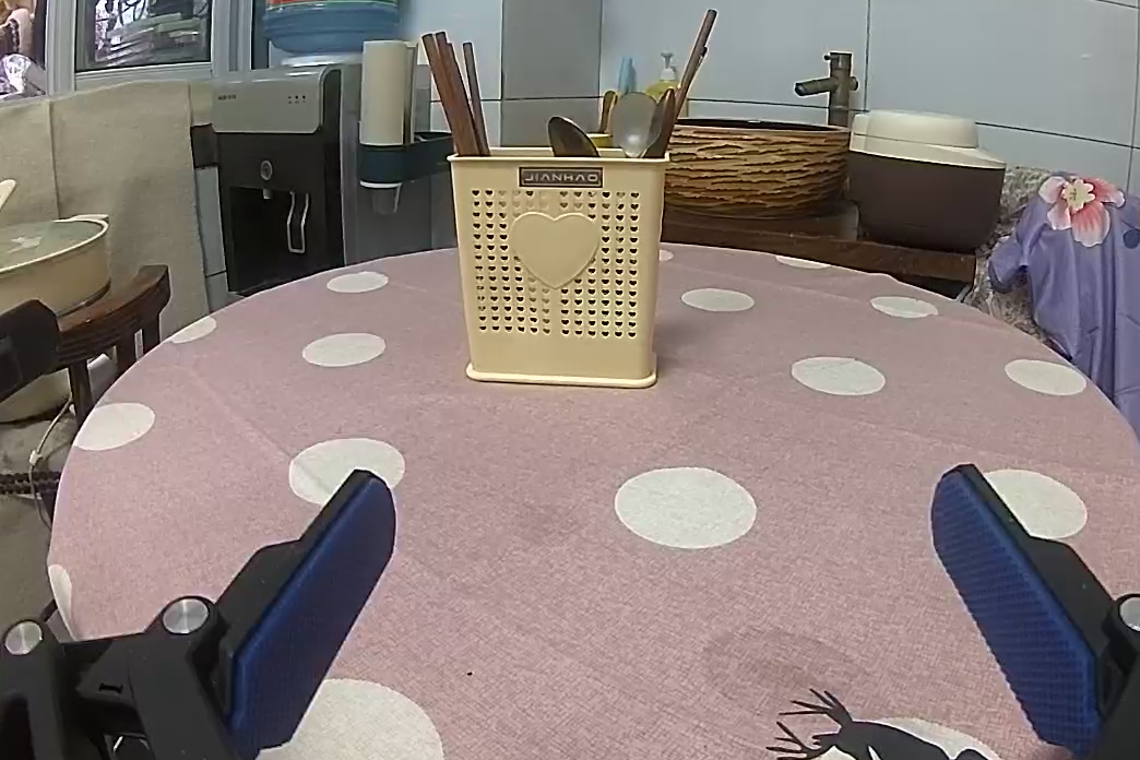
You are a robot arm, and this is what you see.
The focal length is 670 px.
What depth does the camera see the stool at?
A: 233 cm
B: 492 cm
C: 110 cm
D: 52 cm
D
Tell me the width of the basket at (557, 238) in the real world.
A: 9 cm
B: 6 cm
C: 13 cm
C
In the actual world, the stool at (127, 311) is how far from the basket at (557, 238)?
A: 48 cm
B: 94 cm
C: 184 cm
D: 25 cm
A
